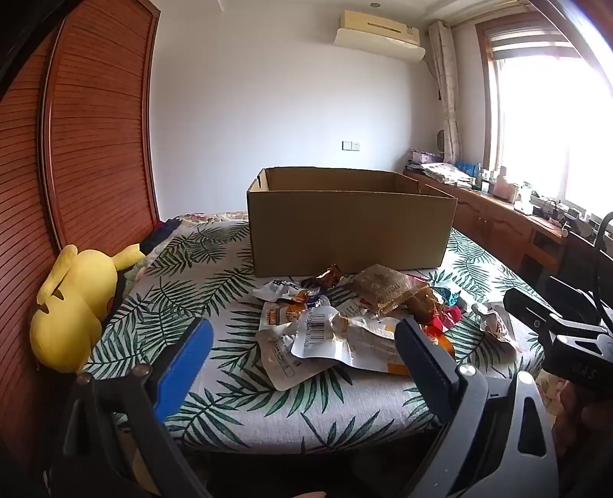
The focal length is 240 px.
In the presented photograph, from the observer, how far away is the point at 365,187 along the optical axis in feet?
1.661

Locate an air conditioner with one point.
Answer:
(379, 34)

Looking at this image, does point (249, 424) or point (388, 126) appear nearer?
point (249, 424)

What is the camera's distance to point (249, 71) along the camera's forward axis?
5.100 feet

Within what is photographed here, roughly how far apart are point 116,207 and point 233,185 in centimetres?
136.5

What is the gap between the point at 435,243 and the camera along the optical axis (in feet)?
1.076

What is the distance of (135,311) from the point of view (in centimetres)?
24.3

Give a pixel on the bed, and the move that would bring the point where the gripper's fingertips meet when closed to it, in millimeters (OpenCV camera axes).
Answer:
(215, 383), offset (-79, 78, 43)

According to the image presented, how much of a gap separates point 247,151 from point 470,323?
2.084 m

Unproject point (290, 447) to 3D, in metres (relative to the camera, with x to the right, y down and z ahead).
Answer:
(-0.011, 0.141, 0.130)

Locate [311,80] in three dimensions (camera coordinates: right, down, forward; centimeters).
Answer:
(5.5, -153.7, 167.1)

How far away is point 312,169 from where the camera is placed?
1.576 ft

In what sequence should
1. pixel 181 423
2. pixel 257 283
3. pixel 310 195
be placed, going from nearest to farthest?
pixel 181 423, pixel 310 195, pixel 257 283

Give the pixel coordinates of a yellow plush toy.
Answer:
(72, 306)

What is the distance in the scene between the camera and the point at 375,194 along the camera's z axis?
0.918 feet

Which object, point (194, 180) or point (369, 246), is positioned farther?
point (194, 180)

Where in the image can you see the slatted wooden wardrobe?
(95, 134)

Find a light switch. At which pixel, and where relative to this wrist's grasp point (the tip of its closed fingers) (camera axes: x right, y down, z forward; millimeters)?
(348,145), offset (403, -1044, 1870)

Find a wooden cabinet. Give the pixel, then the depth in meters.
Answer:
(494, 218), 1.101 meters

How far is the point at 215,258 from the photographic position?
375 millimetres

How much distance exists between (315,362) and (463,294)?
8.73 inches

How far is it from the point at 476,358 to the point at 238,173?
7.032 feet

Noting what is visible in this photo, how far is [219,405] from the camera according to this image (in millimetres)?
153
